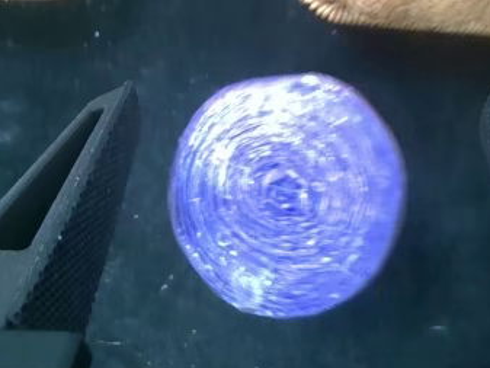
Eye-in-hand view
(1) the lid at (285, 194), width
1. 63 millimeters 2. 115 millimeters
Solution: 1. 63 millimeters
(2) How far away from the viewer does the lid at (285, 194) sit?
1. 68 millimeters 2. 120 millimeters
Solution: 2. 120 millimeters
